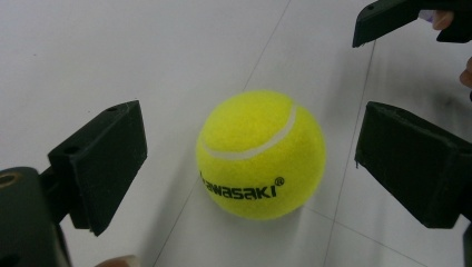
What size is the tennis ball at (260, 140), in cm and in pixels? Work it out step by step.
Physical size ≈ 6.2 cm
Endpoints: (260, 90), (260, 219)
Apparent size = 219 - 90 = 129 px
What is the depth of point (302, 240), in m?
0.15
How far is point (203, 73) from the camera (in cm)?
18.6
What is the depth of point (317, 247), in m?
0.15
